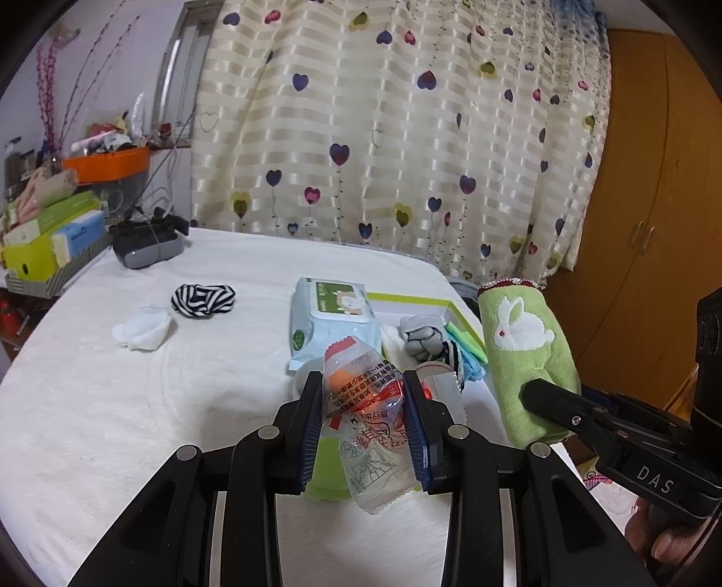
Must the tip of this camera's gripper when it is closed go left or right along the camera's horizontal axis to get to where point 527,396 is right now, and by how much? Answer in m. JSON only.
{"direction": "right", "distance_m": 0.094}

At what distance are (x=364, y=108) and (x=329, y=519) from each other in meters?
0.794

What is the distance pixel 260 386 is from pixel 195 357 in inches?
3.44

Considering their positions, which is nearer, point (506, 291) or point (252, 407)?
point (506, 291)

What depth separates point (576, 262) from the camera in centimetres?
81.4

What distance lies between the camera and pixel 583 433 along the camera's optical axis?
95 mm

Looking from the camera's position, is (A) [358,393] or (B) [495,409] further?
(B) [495,409]

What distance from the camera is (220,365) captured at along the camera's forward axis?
277mm

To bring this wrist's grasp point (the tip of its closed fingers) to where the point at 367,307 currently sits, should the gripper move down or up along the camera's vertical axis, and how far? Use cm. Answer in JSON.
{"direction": "up", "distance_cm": 3.4}

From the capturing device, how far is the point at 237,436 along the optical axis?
0.215m

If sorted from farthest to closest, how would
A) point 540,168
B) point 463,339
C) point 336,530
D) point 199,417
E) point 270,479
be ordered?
point 540,168 → point 463,339 → point 199,417 → point 336,530 → point 270,479

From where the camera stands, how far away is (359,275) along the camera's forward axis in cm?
52.3

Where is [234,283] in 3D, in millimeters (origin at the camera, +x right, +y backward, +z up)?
(-200, -411, 37)

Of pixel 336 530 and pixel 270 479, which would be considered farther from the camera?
pixel 336 530

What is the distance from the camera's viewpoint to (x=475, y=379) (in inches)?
13.12

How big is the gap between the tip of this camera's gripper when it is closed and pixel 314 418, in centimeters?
4.2

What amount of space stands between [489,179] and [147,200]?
1.106 m

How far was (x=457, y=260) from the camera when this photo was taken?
97.4 centimetres

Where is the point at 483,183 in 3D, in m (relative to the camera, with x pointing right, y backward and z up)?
(0.407, -0.786, 0.407)

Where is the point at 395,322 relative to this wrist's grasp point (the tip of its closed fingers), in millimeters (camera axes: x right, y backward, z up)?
(54, -285, 11)

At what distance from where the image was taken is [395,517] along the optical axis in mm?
183

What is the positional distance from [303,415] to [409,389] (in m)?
0.042

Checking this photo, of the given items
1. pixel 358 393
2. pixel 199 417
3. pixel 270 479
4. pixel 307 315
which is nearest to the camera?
pixel 270 479

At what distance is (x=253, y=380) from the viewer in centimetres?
27.4

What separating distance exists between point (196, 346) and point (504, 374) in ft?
1.032

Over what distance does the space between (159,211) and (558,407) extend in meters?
0.657

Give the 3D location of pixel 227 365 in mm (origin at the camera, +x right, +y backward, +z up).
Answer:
(-147, -279, -65)
